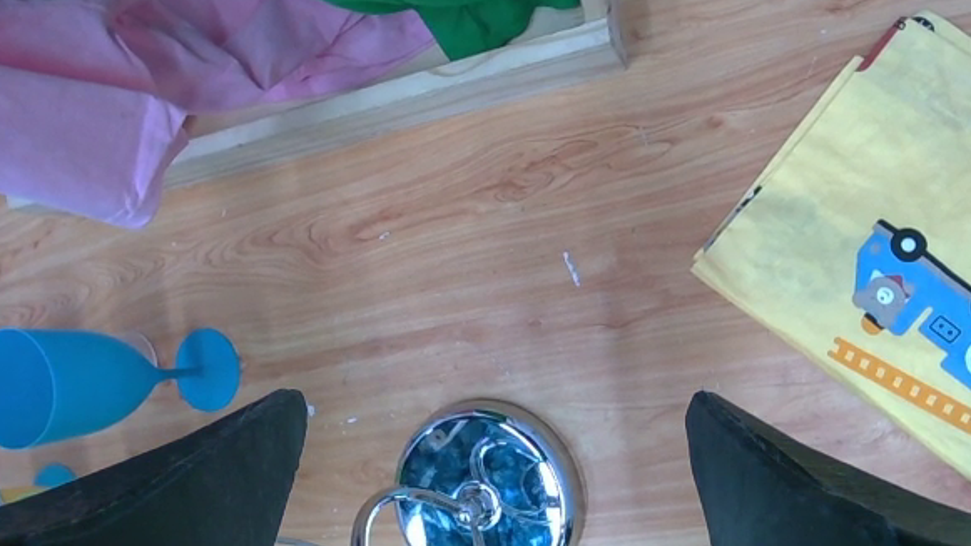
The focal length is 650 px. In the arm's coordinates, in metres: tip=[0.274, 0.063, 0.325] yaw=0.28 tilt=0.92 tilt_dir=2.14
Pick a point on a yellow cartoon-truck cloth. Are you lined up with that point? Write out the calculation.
Yellow cartoon-truck cloth: pixel (933, 141)
Spot straight below the gripper: (670, 354)
Error right in the picture ≈ 0.153 m
Error up in the picture ≈ 0.128 m
Picture right, in the arm's axes = (cos(yaw), sin(yaw)) = (cos(0.28), sin(0.28)) = (0.961, 0.276)
Picture up, in the arm's axes = (-sin(yaw), cos(yaw)) = (-0.276, 0.961)
Move = error right × picture right + error up × picture up = 0.153 × (0.961, 0.276) + 0.128 × (-0.276, 0.961) = (0.112, 0.165) m
New position = tip + move = (0.274, 0.063) + (0.112, 0.165) = (0.386, 0.228) m
Length of the move = √(0.112² + 0.165²) = 0.199 m
Lined up (within 0.02 m)? 0.199 ≥ 0.02, so no
